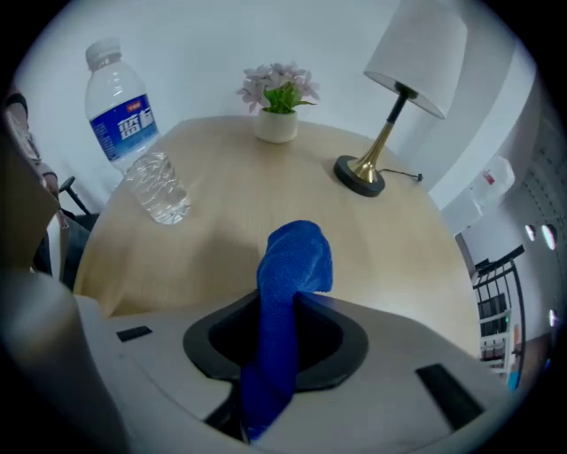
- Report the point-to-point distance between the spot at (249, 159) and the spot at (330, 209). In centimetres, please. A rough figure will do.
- distance from the spot at (249, 159) to the spot at (330, 209) is roughly 21 centimetres
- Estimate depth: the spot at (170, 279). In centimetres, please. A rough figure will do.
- Measured from the camera, the spot at (170, 279) is 13 centimetres away.
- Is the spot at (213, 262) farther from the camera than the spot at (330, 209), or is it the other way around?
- Between the spot at (213, 262) and the spot at (330, 209), the one lying at greater depth is the spot at (330, 209).
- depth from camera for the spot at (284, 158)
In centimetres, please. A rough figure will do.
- From the viewpoint of this photo, the spot at (284, 158) is 30 centimetres away.
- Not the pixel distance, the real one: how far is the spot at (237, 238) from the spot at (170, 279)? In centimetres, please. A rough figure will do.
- A string stretched from the spot at (237, 238) to the spot at (170, 279) would measure 11 centimetres.
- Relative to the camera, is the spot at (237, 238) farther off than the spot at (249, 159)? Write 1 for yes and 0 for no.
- 0
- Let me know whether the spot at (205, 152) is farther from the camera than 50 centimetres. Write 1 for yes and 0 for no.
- 0
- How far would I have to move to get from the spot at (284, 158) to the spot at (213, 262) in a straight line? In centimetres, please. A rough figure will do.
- The direct distance between the spot at (284, 158) and the spot at (213, 262) works out to 27 centimetres.
